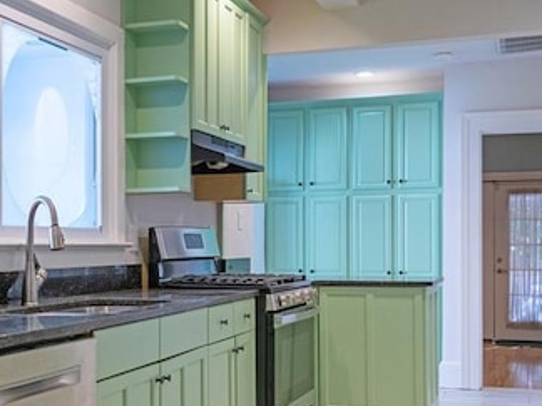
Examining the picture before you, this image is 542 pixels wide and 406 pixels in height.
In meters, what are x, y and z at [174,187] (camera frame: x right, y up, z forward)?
(-0.47, 0.07, 3.66)

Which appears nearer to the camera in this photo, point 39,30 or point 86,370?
point 86,370

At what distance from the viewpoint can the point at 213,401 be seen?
3.02 metres

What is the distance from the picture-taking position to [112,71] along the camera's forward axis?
361 cm

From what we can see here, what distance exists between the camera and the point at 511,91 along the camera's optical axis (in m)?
6.14

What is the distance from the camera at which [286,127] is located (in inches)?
262

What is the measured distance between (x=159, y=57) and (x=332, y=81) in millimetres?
3281

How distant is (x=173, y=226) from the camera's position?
4.14 m

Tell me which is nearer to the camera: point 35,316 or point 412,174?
point 35,316

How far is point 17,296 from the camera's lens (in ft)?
9.15

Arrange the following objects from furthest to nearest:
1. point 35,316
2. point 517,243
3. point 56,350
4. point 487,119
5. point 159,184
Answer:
point 517,243, point 487,119, point 159,184, point 35,316, point 56,350

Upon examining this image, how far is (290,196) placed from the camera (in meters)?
6.59

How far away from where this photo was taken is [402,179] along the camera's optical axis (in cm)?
632

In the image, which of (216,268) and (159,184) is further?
(216,268)

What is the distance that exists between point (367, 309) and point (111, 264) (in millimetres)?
1660

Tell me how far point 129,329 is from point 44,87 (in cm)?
138

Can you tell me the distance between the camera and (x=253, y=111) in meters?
4.72

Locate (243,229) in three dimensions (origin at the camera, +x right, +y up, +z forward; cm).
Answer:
(-20, -19, 523)

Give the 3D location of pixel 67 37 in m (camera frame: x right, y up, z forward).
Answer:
(-0.89, 0.73, 3.28)

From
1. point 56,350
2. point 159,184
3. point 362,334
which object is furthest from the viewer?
point 362,334

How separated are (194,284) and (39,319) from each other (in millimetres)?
1596

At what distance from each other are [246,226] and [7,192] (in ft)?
8.36

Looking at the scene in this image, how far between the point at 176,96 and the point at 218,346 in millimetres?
1313
